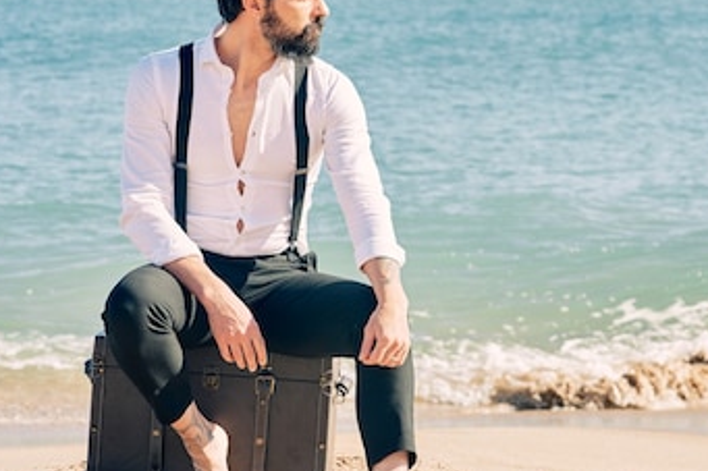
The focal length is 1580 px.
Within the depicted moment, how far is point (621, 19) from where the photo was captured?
30713 millimetres

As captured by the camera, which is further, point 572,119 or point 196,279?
point 572,119

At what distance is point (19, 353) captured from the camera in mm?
7291

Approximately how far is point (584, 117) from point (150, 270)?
40.7 ft

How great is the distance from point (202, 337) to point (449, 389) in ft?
9.49

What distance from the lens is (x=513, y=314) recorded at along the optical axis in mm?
8083

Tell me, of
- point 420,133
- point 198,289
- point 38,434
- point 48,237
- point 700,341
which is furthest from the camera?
point 420,133

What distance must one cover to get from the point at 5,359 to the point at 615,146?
25.7ft

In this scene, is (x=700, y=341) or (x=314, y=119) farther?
(x=700, y=341)

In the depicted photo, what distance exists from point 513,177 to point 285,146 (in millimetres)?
8274

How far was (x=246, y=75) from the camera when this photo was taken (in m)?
4.02

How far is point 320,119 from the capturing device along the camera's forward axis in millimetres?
3999

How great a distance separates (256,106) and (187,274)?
468 millimetres

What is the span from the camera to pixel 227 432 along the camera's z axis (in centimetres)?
411

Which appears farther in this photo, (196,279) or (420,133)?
(420,133)

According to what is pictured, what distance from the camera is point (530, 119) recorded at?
15596mm

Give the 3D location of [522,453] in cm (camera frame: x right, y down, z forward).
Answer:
(58, 75, 541)

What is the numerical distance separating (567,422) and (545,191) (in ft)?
17.7

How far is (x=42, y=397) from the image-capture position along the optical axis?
6.71 m

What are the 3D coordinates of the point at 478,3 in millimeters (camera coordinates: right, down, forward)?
(2890, -5406, 36541)

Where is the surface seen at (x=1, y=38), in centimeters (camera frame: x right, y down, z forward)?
(-552, -310, 2513)

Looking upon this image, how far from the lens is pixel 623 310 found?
816cm

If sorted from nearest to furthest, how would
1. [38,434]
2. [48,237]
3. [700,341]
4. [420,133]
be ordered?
[38,434] → [700,341] → [48,237] → [420,133]
